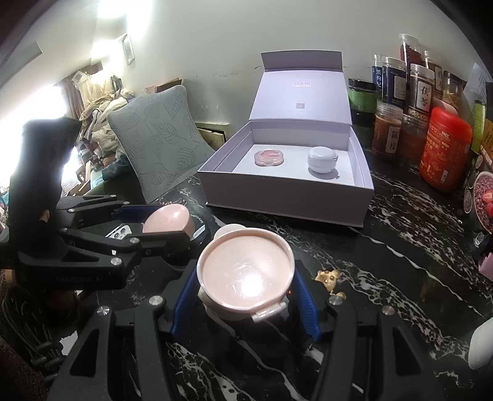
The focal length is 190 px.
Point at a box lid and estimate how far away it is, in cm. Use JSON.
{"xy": [302, 84], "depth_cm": 37.6}
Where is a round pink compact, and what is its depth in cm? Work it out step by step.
Pixel: (271, 156)
Opposite edges: (254, 158), (283, 157)
Span in the image = sqrt((283 - 254)**2 + (158 - 157)**2) = 29 px
Real span ~ 5.4 cm
Distance = focal length * real span / span in the image = 190 * 5.4 / 29 = 35.4 cm
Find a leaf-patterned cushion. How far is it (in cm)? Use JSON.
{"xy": [161, 141], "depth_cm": 79.2}
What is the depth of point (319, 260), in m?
0.191
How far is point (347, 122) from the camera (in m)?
0.317
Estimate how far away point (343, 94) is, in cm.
33.3
